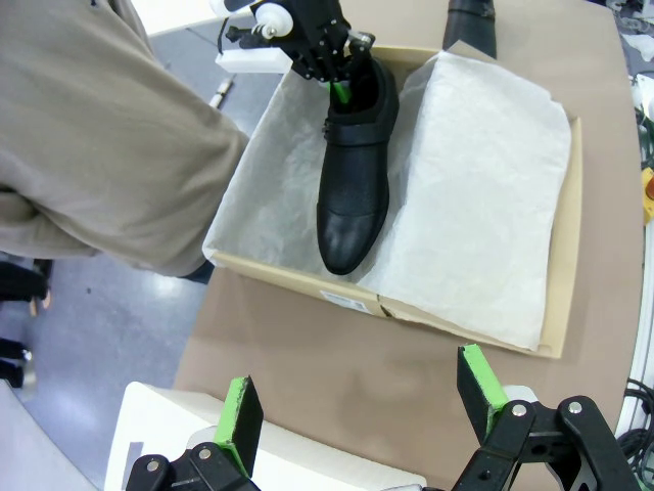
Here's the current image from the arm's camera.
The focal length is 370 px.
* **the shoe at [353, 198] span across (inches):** 2.8
